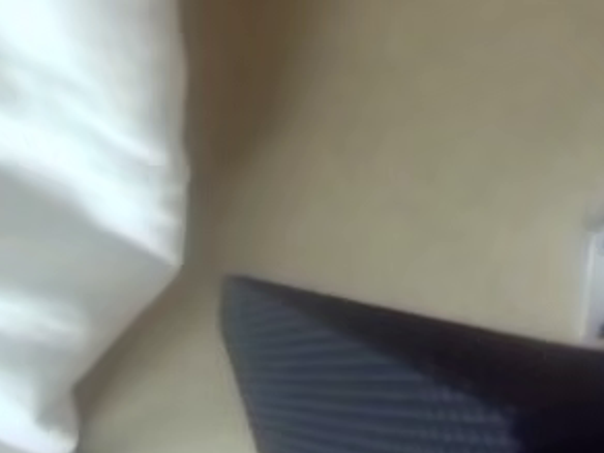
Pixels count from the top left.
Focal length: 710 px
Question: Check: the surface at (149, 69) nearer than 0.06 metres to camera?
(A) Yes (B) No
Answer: B

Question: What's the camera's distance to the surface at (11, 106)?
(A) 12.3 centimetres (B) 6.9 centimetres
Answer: A

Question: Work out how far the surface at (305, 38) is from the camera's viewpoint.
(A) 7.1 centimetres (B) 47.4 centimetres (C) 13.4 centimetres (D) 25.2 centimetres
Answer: C

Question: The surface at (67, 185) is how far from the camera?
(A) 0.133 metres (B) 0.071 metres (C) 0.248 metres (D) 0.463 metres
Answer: A

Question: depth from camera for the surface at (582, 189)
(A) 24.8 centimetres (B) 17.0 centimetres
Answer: B

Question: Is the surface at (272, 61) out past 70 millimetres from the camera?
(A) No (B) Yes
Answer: B

